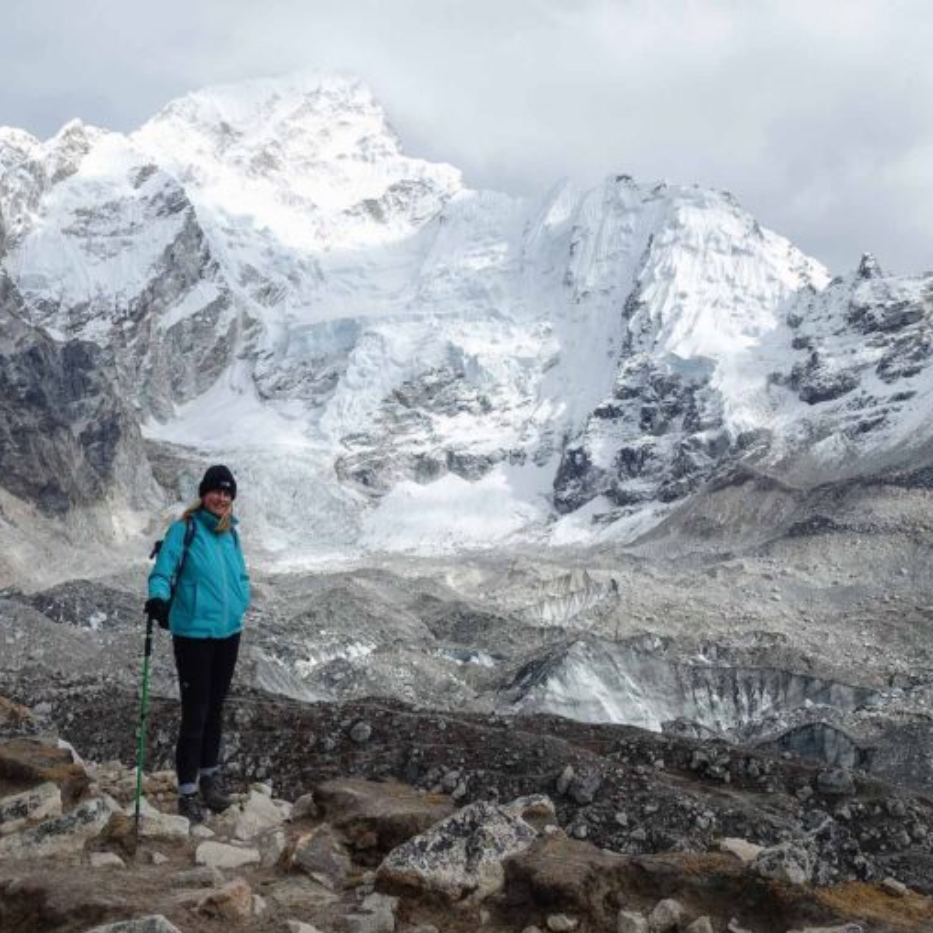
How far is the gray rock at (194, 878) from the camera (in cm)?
563.7
